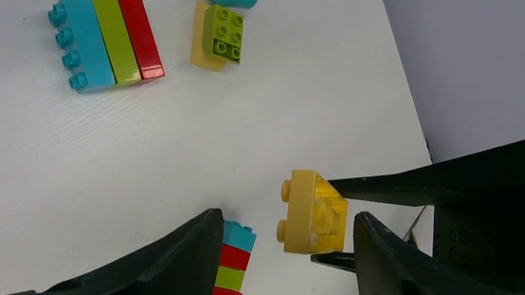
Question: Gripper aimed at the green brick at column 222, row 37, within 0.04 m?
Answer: nope

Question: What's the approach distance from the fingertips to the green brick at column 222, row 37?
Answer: Depth-wise, along the approach, the green brick at column 222, row 37 lies in front of the fingers by 0.226 m.

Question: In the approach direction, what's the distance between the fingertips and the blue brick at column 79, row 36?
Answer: The along-axis distance from the fingertips to the blue brick at column 79, row 36 works out to 0.158 m.

